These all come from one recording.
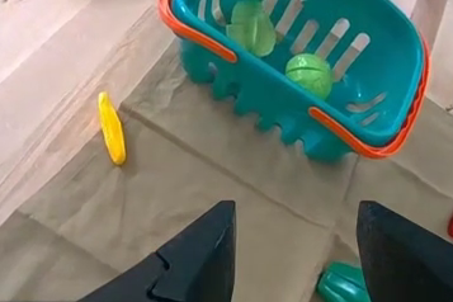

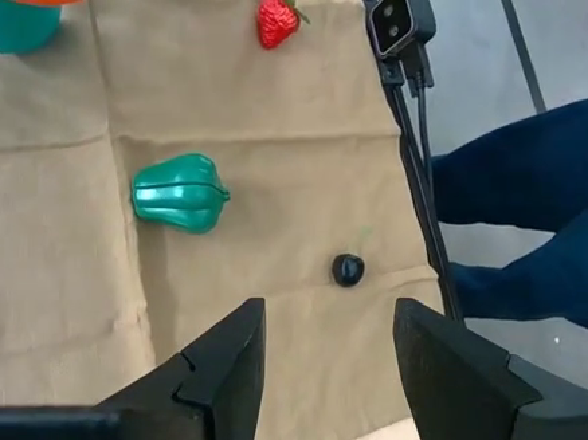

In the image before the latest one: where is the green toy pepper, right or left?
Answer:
right
